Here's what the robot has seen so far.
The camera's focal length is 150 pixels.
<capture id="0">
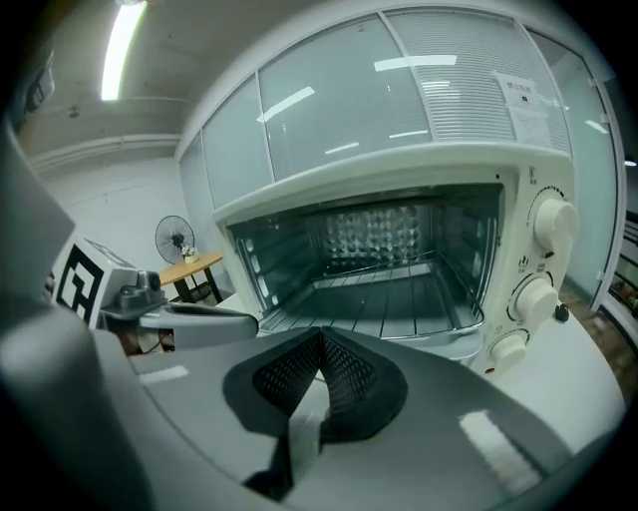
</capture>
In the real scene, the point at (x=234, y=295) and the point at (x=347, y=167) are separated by 572 mm, point to point.
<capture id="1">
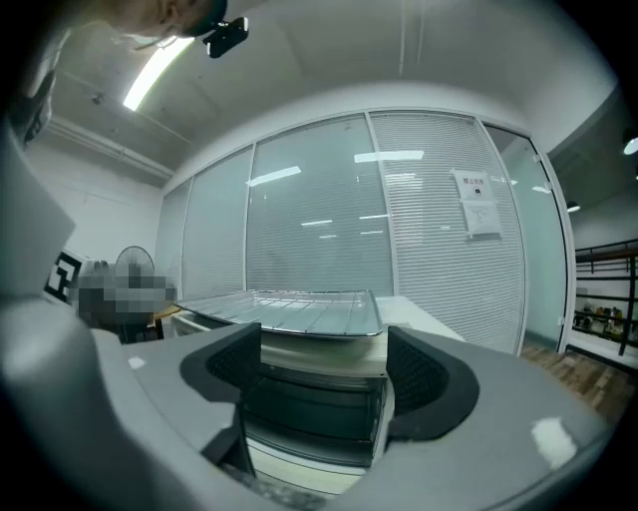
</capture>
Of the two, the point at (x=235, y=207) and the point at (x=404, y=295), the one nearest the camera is the point at (x=404, y=295).
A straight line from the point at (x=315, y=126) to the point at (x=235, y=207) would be 1006 mm long.
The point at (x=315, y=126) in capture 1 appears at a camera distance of 1080 mm.
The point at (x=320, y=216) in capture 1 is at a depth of 992 mm.
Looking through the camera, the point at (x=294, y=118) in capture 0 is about 822 mm away.
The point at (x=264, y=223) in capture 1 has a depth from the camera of 1112 mm.
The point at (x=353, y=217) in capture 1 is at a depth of 932 mm.
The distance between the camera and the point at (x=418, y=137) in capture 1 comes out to 845 mm.
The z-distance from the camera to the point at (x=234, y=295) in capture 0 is 504 mm.
